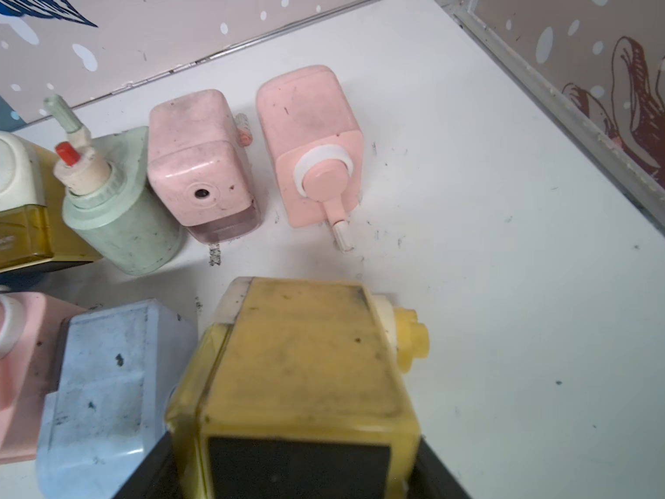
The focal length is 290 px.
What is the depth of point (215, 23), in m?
0.35
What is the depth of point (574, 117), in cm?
29.1
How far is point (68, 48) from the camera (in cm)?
33.4
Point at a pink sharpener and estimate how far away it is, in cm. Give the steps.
Pixel: (307, 118)
Edge pixels: (276, 174), (363, 148)
Size in the image = √((363 - 276)² + (174 - 148)²) = 91 px
Physical size ≈ 5.3 cm
Depth = focal length × physical size / size in the image = 290 × 5.3 / 91 = 16.9 cm
